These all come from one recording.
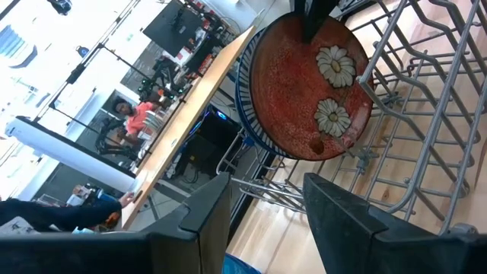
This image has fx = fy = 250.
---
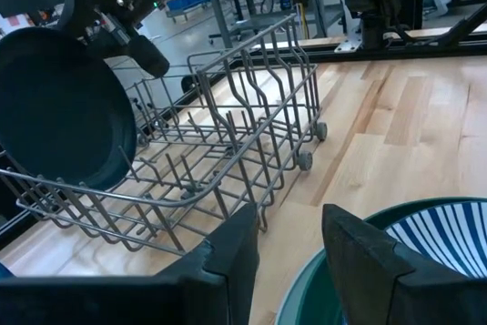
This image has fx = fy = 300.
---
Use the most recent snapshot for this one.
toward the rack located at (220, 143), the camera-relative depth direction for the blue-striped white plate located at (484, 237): farther
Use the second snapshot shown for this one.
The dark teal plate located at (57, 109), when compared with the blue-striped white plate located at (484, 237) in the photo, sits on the left.
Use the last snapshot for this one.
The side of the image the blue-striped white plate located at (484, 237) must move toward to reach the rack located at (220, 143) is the left.
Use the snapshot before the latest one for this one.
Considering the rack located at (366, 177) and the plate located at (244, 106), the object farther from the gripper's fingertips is the rack.
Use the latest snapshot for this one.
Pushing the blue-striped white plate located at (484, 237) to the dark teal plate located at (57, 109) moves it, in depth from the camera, farther
